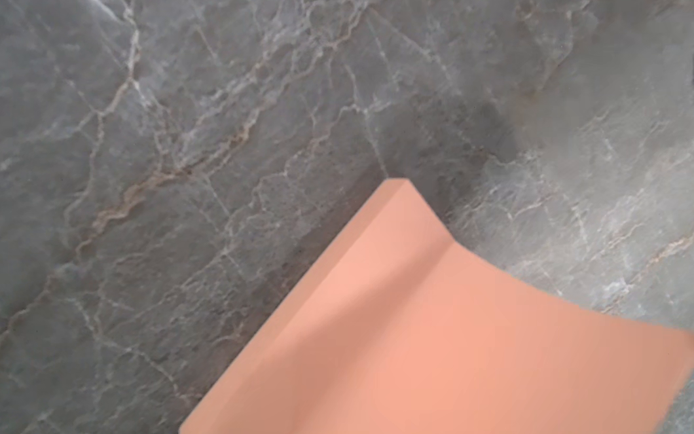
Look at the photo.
Which is nearer to us in this shot, the spot at pixel (151, 199) or the spot at pixel (398, 127)? the spot at pixel (151, 199)
For this image, is the camera closer to the spot at pixel (90, 18) or not, when compared with the spot at pixel (528, 165)? yes
Is the spot at pixel (185, 46) less than 7 inches from the camera? yes
Compute the depth of the spot at pixel (157, 428) in camera coordinates. (Unit: inches) about 3.6 inches
I want to know how far the spot at pixel (157, 428) is from the spot at pixel (528, 165). (Unit: inches) about 4.8 inches
Let me check the distance from the spot at pixel (90, 18) to the spot at pixel (151, 199). (Unit: inches) about 1.4 inches
What's the distance to the spot at pixel (538, 139) from the camera position in inches? about 5.4 inches
